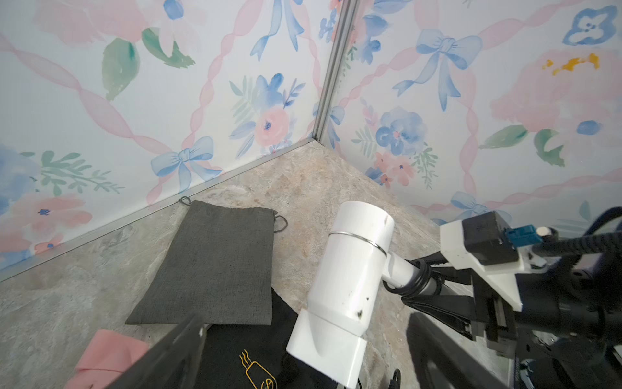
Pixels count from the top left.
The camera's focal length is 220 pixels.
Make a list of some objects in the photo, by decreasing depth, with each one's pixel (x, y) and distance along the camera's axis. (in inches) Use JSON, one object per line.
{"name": "gray drawstring bag", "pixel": [216, 267], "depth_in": 15.9}
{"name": "black drawstring bag", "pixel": [235, 356], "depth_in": 13.2}
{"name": "pink cloth", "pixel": [109, 354], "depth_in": 10.5}

